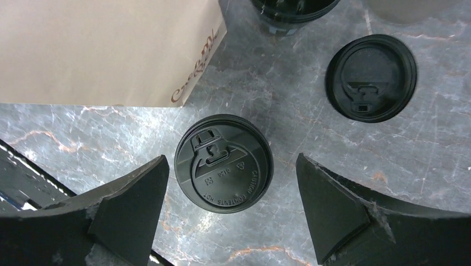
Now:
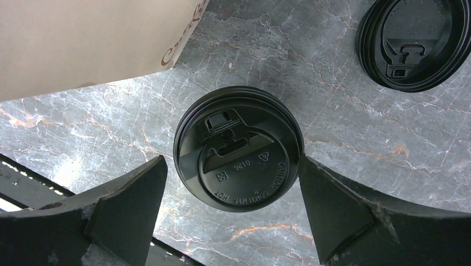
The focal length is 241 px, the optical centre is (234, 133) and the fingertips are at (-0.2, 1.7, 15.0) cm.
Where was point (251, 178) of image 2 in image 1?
[231, 183]
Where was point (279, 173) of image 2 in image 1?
[252, 180]
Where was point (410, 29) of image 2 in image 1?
[364, 75]
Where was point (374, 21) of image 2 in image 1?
[332, 68]
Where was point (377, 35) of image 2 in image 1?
[337, 79]
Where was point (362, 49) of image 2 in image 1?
[328, 90]
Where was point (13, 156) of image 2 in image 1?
[56, 175]
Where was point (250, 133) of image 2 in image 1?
[230, 147]
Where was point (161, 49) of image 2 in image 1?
[170, 89]
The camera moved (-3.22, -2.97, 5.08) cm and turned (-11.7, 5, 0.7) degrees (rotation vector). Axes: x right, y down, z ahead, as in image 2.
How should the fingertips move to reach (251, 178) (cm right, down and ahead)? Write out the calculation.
Same point in image 1: (231, 183)
Lens distortion: small
Corrected for the turn = (231, 183) rotated by (11.7, -5, -0.7) degrees = (210, 133)
Parallax in y = 133 - 178 = -45 px
Pixels from centre = 133 - 133 = 0 px
Depth = (focal length × move down - pixels from centre × move ahead) / parallax = (241 × (-2.97) - 0 × 5.08) / (-45) = (-715.77 - 0) / (-45) = -715.77 / (-45) = 15.9 cm
Right of the camera = (x - centre x) × depth / focal length = (251 - 234) × 15.9 / 241 = 1.1 cm
Down from the camera = (y - centre y) × depth / focal length = (178 - 133) × 15.9 / 241 = 3.0 cm
From the fingertips = (right, down, depth) - fingertips = (1.1, 3.0, 15.9) - (-0.2, 1.7, 15.0) = (1.3, 1.3, 0.9) cm
Is that point where the fingertips would close? maybe
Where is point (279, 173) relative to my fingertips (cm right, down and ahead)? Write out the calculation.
Same point in image 1: (252, 180)
Lens distortion: small
Corrected for the turn = (252, 180) rotated by (11.7, -5, -0.7) degrees = (231, 130)
Parallax in x = 231 - 279 = -48 px
Pixels from centre = 231 - 234 = -3 px
Depth = (focal length × move right - pixels from centre × move ahead) / parallax = (241 × (-3.22) - (-3) × 5.08) / (-48) = (-776.02 - (-15.24)) / (-48) = -760.78 / (-48) = 15.8 cm
Right of the camera = (x - centre x) × depth / focal length = (279 - 234) × 15.8 / 241 = 3.0 cm
Down from the camera = (y - centre y) × depth / focal length = (173 - 133) × 15.8 / 241 = 2.6 cm
From the fingertips = (right, down, depth) - fingertips = (3.0, 2.6, 15.8) - (-0.2, 1.7, 15.0) = (3.2, 0.9, 0.8) cm
Is that point where the fingertips would close? maybe
